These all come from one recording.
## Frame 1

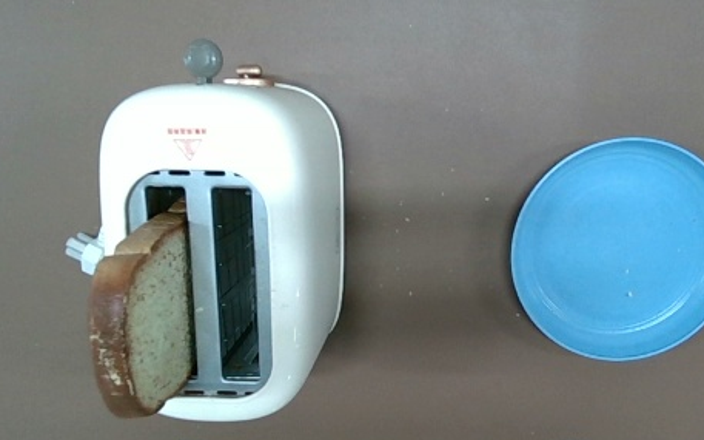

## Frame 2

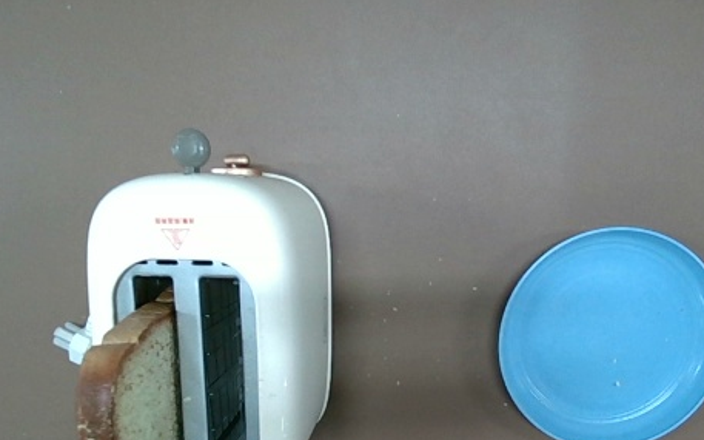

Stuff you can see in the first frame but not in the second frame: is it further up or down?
down
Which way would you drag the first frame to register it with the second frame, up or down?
down
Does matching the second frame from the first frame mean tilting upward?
yes
